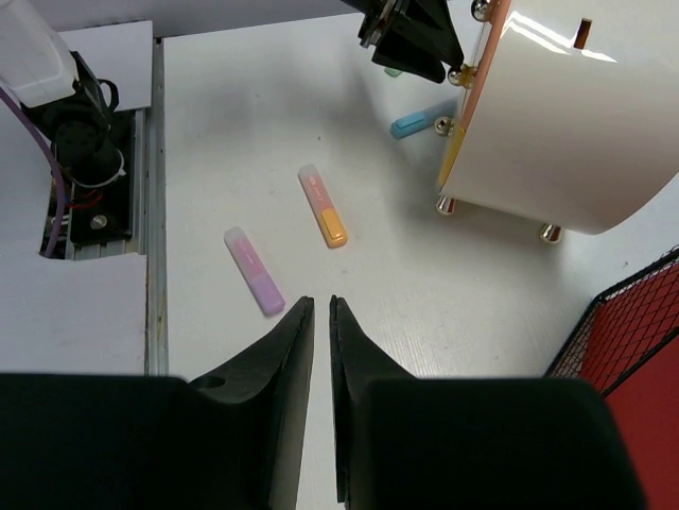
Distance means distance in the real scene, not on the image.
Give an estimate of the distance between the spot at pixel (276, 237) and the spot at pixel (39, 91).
Somewhere around 269 millimetres.
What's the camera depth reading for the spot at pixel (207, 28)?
Roughly 703 millimetres.
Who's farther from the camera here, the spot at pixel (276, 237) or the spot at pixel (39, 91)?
Probably the spot at pixel (276, 237).
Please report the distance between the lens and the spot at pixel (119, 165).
That's 510 millimetres.
